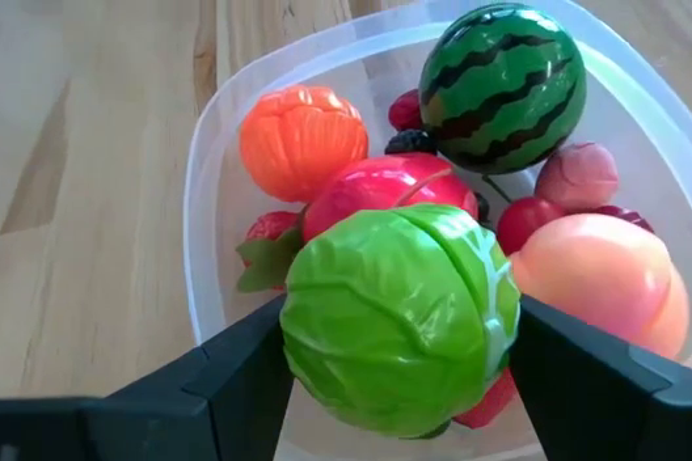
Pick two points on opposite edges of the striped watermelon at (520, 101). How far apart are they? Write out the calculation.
True size ≈ 5.5 cm
Edge pixels: (435, 45), (569, 134)
Size in the image = sqrt((569 - 435)^2 + (134 - 45)^2) = 161 px
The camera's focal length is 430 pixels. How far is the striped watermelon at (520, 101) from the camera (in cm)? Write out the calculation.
Distance from the camera = focal length * true size / size in the image = 430 * 5.5 / 161 = 14.7 cm
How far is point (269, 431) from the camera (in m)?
0.083
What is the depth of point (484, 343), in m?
0.077
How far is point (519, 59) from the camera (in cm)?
13.3
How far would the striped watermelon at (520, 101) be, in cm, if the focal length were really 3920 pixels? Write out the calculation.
Distance from the camera = focal length * true size / size in the image = 3920 * 5.5 / 161 = 133.9 cm
